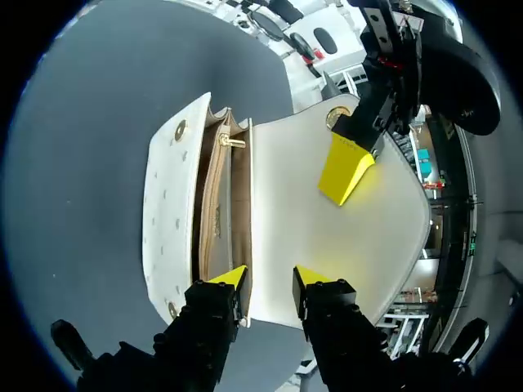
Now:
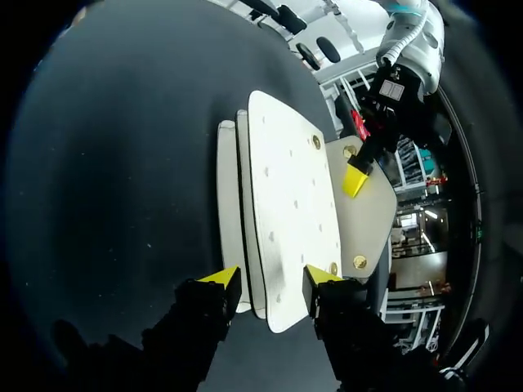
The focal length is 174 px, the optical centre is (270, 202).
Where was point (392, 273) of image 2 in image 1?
hidden
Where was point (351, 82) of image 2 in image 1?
[354, 78]
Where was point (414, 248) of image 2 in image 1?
hidden
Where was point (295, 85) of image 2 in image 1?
[240, 71]
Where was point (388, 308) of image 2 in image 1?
hidden
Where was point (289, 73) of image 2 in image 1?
[238, 59]
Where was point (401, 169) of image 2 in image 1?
hidden
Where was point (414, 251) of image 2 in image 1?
hidden
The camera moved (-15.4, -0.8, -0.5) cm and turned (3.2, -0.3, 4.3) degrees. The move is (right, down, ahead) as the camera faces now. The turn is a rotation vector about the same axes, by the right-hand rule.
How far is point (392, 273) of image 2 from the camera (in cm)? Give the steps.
In image 1: hidden, so can't triangulate
Depth ≈ 341.9 cm
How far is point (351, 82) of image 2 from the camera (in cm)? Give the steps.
In image 1: (354, 78)
Lens distortion: too large to triangulate
Depth ≈ 286.9 cm
